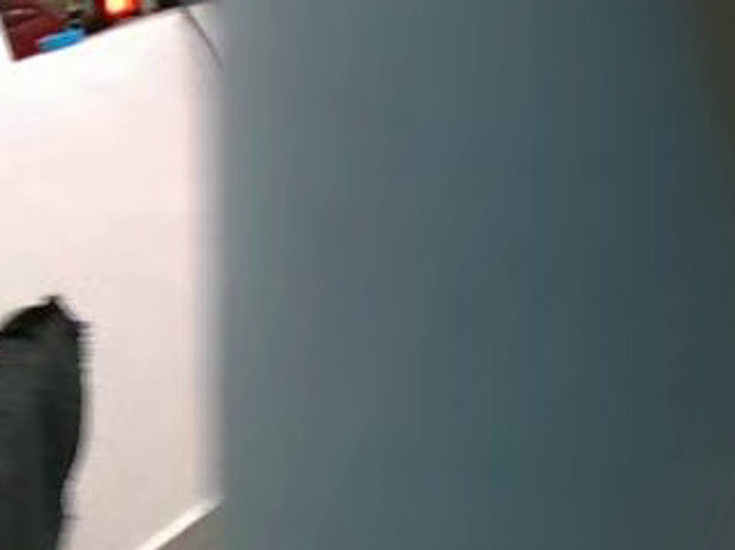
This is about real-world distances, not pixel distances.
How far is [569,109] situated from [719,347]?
0.059ft

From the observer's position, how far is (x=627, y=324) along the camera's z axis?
0.062 m

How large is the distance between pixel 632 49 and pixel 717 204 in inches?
0.43

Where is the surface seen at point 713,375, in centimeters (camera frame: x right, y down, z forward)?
(2.5, 0.7, 7.2)

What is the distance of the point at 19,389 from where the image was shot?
82 millimetres

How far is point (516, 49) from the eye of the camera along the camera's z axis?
60mm

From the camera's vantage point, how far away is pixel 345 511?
6.5 centimetres

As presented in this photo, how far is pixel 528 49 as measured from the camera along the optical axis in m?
0.060

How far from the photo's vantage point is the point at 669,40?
0.193 feet

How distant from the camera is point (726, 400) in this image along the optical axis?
0.265 ft

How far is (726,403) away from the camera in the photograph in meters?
0.079

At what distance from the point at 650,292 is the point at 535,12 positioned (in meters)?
0.019

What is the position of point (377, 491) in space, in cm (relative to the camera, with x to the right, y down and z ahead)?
(0.0, 1.4, 6.3)

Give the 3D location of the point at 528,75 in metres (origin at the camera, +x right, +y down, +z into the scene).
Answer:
(0.010, -0.013, 0.060)

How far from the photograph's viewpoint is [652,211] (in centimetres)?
6.0
